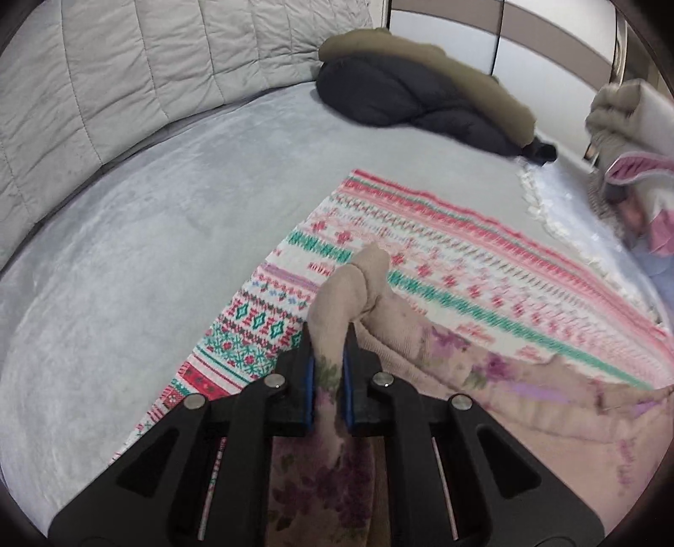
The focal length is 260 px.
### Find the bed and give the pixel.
(126, 252)

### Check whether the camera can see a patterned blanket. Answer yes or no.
Yes

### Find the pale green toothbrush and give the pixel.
This image doesn't seem to have a pale green toothbrush in it.

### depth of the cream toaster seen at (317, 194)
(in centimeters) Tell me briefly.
The camera can't see the cream toaster from here.

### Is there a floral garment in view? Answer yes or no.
Yes

